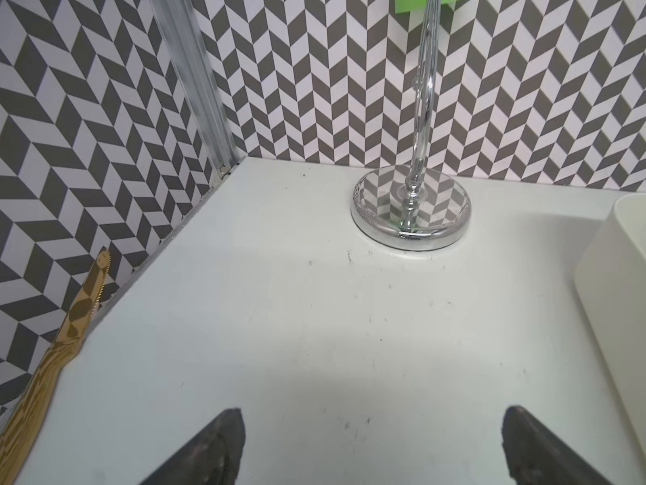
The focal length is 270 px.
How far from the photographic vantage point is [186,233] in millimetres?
362

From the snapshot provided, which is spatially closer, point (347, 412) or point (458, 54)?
point (347, 412)

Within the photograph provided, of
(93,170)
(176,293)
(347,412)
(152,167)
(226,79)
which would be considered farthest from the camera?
(226,79)

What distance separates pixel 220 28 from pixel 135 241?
0.985 ft

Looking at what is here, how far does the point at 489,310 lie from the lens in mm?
251

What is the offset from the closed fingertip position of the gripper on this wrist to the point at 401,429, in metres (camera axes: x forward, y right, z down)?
(0.097, 0.049, 0.075)

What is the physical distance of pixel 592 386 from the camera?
197mm

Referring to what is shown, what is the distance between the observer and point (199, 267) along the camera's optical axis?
318mm

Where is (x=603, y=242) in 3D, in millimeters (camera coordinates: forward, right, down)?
(221, 252, 0)

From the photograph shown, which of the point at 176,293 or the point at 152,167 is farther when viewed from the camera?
the point at 152,167

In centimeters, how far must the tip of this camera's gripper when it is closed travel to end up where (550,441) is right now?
5.8

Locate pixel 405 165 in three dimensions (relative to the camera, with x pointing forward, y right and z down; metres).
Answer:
(0.416, 0.132, -0.112)

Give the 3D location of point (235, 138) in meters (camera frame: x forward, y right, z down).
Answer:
(0.508, -0.153, -0.175)

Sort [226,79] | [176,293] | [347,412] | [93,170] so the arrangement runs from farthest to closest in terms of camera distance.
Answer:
1. [226,79]
2. [93,170]
3. [176,293]
4. [347,412]

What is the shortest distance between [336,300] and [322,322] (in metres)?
0.03

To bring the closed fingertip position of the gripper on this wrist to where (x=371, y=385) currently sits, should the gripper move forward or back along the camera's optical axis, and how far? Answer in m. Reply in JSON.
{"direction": "forward", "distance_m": 0.120}

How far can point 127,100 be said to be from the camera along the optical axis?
0.36 metres

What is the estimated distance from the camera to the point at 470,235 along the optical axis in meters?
0.33

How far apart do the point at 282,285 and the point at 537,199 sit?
0.40 m

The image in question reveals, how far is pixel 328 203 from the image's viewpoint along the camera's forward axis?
1.283 feet

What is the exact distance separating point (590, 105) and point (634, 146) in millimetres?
99

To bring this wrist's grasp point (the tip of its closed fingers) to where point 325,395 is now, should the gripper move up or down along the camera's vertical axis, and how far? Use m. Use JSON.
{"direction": "down", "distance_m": 0.060}

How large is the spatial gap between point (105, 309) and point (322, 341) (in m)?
0.23

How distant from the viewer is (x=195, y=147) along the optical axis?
0.48 meters

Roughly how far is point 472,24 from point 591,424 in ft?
1.35

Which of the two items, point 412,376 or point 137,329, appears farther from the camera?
point 137,329

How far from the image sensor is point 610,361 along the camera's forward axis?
0.20m
